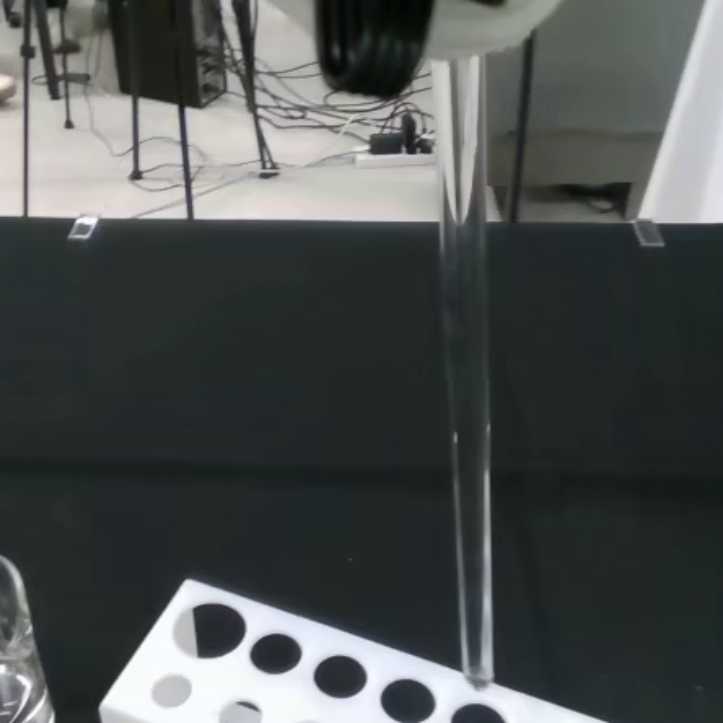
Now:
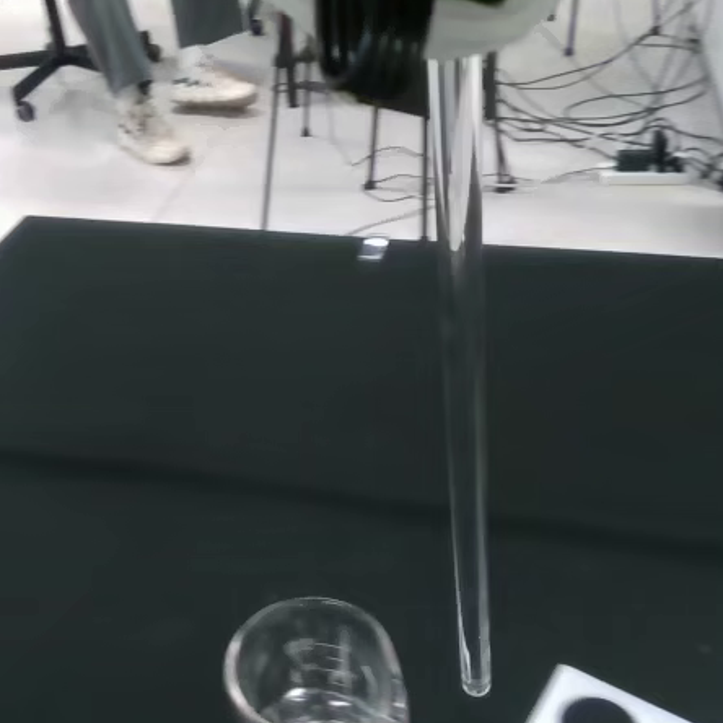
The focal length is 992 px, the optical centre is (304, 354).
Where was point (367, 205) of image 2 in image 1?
[134, 196]
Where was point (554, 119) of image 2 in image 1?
[313, 106]
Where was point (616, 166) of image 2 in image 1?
[369, 150]
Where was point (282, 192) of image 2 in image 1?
[45, 185]
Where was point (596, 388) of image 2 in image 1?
[279, 344]
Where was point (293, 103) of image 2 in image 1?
[55, 95]
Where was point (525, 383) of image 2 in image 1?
[215, 345]
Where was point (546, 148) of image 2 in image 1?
[307, 135]
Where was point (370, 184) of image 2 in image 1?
[136, 174]
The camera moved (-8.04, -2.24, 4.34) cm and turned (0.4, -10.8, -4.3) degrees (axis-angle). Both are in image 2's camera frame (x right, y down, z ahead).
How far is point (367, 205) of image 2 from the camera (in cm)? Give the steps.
Match in image 1: (134, 196)
Lens distortion: small
Without the rotation = (134, 196) rotated by (-0.4, 10.8, 4.3) degrees = (334, 200)
Disparity in x = 334 - 367 = -33 px
Pixels from centre = 334 - 304 = 30 px
Depth = (focal length * move right - pixels from centre * move ahead) / disparity = (992 * (-8.04) - 30 * 4.34) / (-33) = (-7975.68 - 130.2) / (-33) = -8105.88 / (-33) = 245.6 cm
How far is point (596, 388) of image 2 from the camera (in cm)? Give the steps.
Match in image 1: (279, 344)
Lens distortion: small
Without the rotation = (279, 344) rotated by (-0.4, 10.8, 4.3) degrees = (468, 356)
Disparity in x = 468 - 596 = -128 px
Pixels from centre = 468 - 304 = 164 px
Depth = (focal length * move right - pixels from centre * move ahead) / disparity = (992 * (-8.04) - 164 * 4.34) / (-128) = (-7975.68 - 711.76) / (-128) = -8687.44 / (-128) = 67.9 cm
